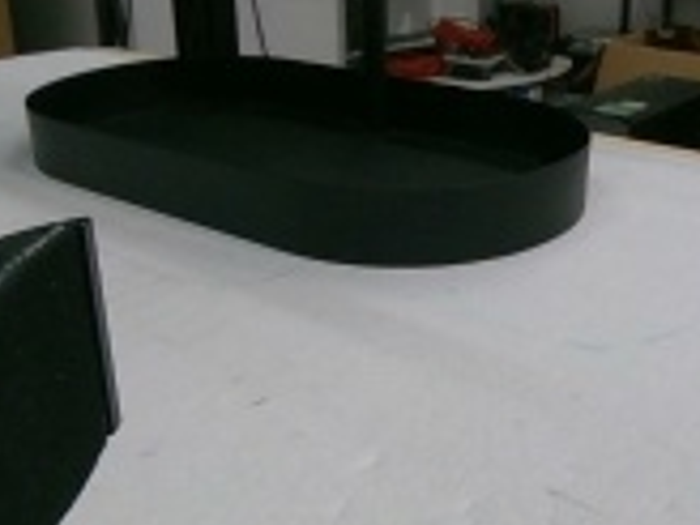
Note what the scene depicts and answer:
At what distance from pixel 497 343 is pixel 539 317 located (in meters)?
0.02

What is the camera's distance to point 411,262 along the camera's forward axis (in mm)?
332

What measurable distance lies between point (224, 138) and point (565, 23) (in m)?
2.94

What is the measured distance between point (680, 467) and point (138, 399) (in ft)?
0.47

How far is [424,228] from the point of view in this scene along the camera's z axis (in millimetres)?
326

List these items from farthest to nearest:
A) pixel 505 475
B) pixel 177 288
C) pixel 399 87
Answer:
pixel 399 87
pixel 177 288
pixel 505 475

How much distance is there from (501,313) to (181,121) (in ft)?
0.98

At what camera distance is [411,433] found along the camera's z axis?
0.24m

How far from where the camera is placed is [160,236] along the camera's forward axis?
0.37 meters

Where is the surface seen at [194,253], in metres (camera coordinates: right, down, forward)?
(-0.057, -0.004, 0.354)

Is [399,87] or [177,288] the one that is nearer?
[177,288]

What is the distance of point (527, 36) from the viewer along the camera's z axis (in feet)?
9.97

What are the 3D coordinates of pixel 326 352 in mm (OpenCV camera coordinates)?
(-6, 26, 279)

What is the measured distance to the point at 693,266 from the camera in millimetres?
321

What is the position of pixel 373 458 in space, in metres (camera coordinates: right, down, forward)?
(0.006, 0.047, 0.229)

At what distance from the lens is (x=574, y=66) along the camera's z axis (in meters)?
2.59

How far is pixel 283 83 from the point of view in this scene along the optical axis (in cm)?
54.7

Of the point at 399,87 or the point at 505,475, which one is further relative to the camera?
the point at 399,87

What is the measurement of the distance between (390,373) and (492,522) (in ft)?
0.23

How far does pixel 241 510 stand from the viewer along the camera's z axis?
0.21m

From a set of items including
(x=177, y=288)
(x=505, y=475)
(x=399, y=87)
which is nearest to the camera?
(x=505, y=475)

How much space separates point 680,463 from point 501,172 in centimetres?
23.1
